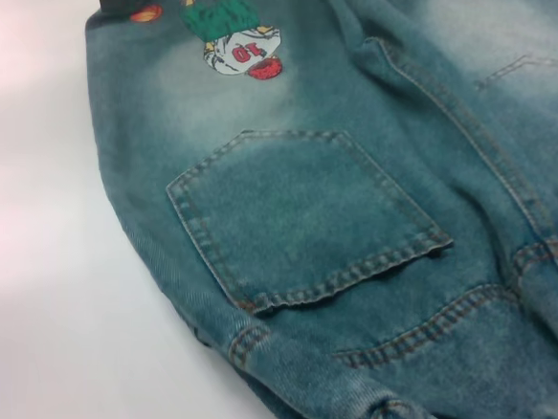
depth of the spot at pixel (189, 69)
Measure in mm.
The depth is 446 mm.

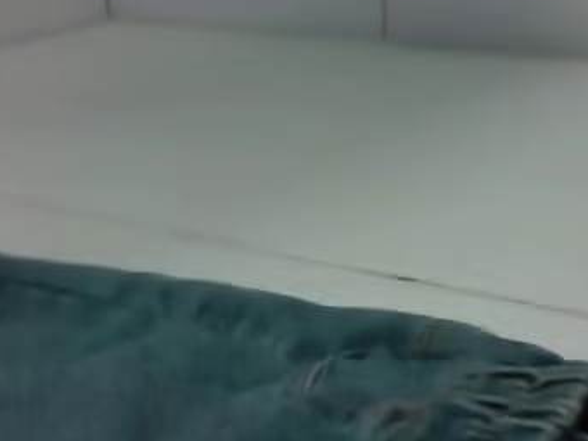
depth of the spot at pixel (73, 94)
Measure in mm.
The depth is 970 mm.

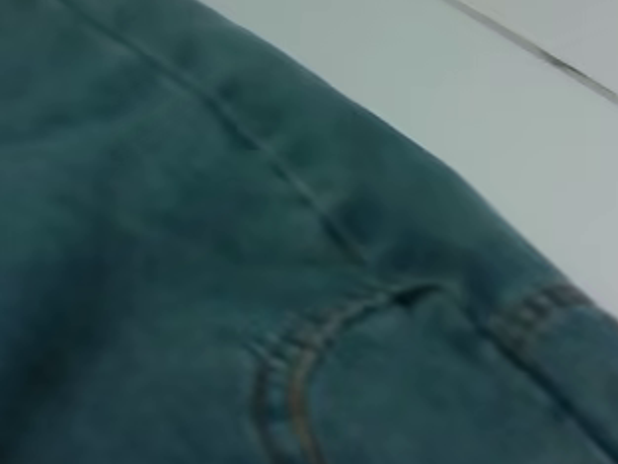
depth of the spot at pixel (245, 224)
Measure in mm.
The depth is 309 mm.

